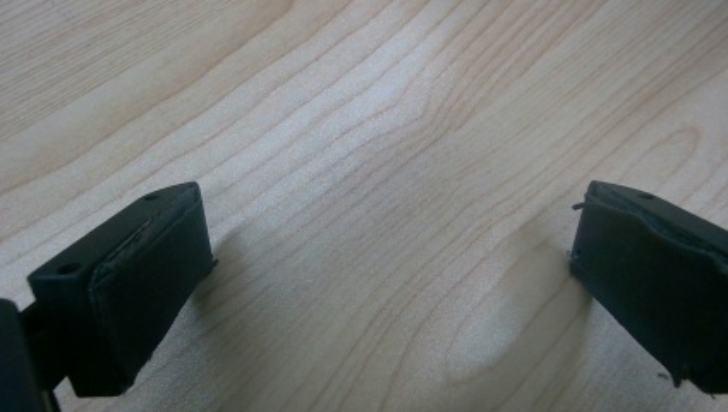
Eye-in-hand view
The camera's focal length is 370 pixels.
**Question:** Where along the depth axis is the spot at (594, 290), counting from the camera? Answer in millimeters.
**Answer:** 84 millimeters

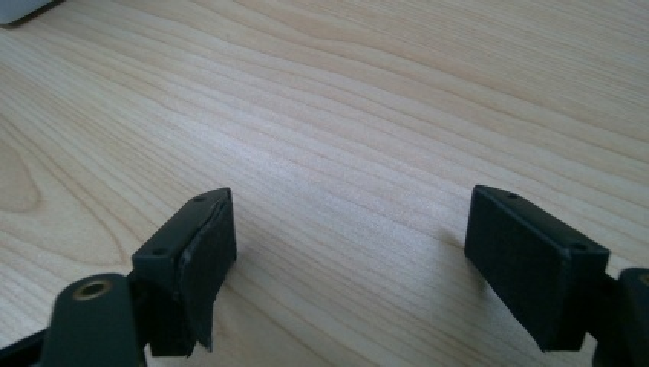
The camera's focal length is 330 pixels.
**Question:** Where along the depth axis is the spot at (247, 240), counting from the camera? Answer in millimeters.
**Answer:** 108 millimeters

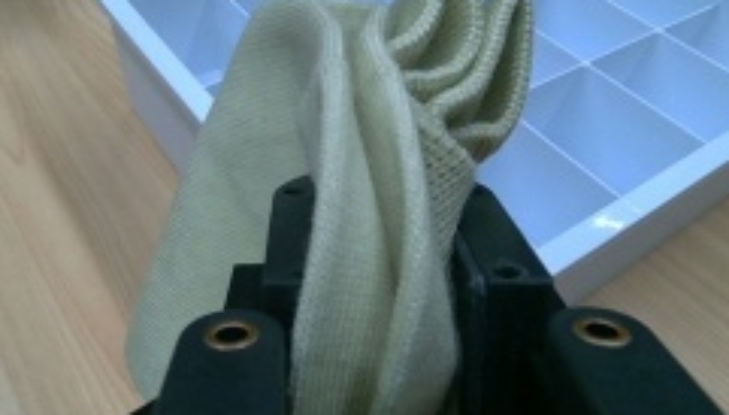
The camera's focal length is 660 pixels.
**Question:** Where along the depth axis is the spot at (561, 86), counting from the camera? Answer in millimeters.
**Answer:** 309 millimeters

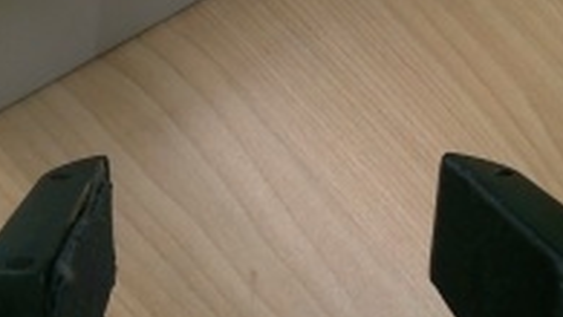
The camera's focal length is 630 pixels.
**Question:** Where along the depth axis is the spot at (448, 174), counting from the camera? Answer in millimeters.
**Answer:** 98 millimeters

